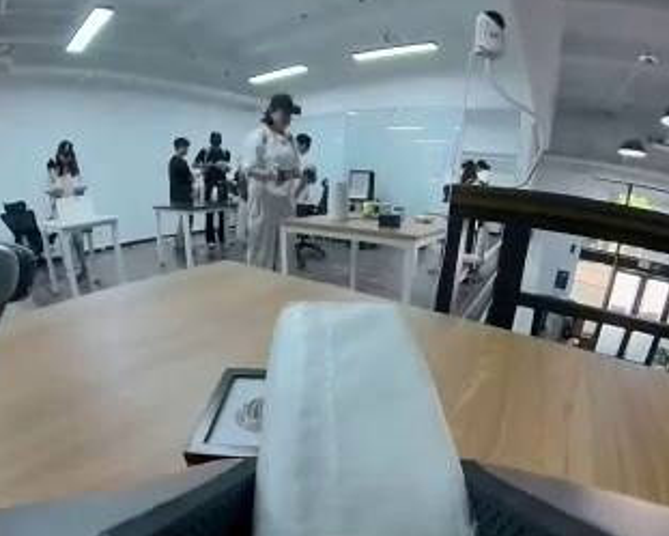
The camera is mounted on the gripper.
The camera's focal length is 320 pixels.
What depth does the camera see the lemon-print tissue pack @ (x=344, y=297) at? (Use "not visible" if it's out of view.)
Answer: not visible
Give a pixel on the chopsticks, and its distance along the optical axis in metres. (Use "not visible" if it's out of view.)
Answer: not visible
